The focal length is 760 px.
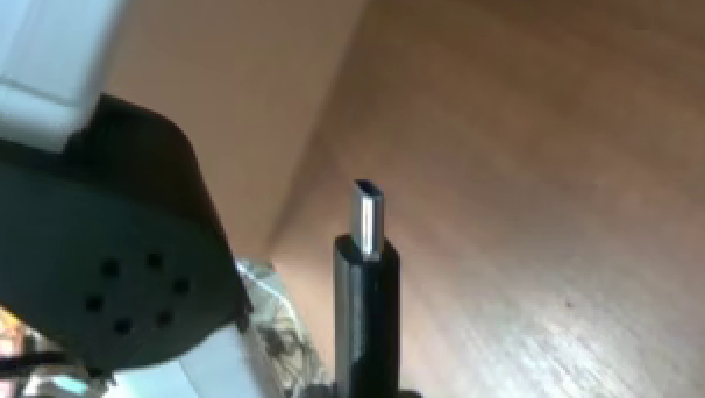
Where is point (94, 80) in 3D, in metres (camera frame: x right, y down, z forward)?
(-0.077, -0.036, 0.228)

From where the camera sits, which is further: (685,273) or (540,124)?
(540,124)

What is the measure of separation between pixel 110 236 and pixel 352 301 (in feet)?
0.522

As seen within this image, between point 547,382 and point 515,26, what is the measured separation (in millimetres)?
283

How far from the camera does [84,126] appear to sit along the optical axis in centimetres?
23.5

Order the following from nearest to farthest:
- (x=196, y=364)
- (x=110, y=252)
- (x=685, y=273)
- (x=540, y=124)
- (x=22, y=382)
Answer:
(x=110, y=252)
(x=196, y=364)
(x=685, y=273)
(x=540, y=124)
(x=22, y=382)

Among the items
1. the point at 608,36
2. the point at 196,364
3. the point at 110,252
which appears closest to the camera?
the point at 110,252

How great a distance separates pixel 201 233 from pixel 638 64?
349 mm

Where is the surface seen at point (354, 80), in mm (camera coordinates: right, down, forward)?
(4, -135, 850)

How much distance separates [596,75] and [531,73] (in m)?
0.070

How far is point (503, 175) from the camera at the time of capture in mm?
579

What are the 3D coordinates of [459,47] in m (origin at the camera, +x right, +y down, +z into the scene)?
(0.097, -0.137, 0.673)

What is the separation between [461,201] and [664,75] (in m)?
0.204

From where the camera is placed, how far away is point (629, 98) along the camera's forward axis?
0.481 metres

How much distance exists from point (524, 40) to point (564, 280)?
203 mm

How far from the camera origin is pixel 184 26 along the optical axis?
0.814m

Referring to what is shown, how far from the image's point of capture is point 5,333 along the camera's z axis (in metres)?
2.488

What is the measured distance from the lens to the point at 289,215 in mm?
921

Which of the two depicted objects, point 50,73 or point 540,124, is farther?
point 540,124

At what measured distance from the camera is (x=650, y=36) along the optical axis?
47.6cm

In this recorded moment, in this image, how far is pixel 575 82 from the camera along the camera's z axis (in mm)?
529

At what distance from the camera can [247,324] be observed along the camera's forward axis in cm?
28.8
